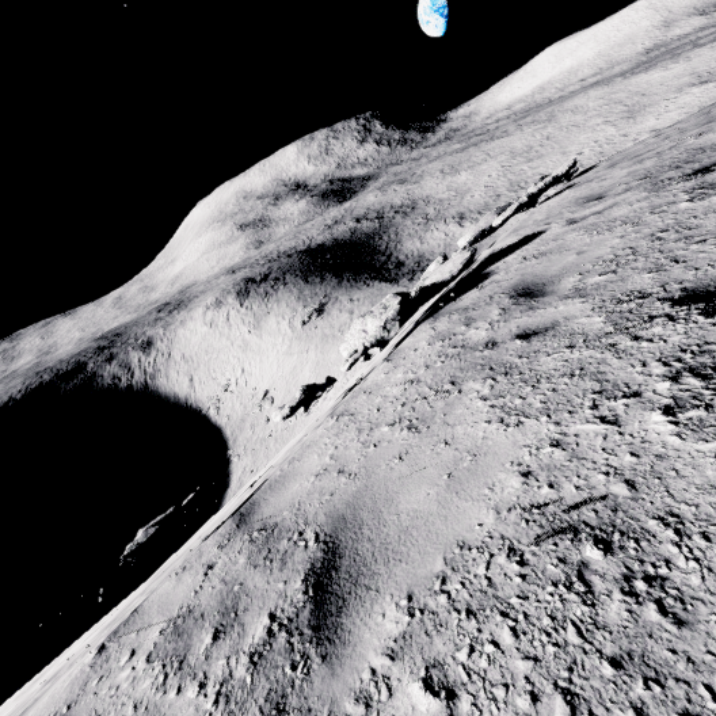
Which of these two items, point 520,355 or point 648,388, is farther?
point 520,355

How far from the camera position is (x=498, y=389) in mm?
3378

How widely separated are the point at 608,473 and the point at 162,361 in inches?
3032

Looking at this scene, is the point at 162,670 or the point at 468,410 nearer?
the point at 162,670

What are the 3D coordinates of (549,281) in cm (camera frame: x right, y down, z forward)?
(223, -88, 513)

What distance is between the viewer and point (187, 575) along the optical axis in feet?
10.7

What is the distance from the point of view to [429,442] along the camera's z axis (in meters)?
3.20

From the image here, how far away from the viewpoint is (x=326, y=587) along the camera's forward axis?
234 centimetres

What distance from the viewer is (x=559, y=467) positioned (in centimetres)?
224

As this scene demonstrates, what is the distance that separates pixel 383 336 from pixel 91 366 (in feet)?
268

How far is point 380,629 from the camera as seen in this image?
1898 millimetres

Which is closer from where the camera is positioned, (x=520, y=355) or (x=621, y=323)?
(x=621, y=323)

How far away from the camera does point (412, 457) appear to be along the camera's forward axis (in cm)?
313

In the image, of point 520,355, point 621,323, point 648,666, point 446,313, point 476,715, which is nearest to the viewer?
point 648,666

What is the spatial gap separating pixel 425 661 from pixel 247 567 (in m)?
1.70

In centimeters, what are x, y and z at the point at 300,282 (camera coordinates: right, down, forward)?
(-935, -1194, 7028)

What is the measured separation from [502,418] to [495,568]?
1269 mm

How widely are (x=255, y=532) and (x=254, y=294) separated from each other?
7128 cm

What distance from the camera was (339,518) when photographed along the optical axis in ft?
9.52

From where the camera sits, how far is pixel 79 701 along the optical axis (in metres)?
2.49

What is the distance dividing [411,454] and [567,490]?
1263mm

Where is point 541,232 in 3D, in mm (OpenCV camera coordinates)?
(3246, -2204, 7862)

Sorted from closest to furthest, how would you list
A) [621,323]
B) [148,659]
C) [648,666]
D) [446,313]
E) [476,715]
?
[648,666]
[476,715]
[148,659]
[621,323]
[446,313]
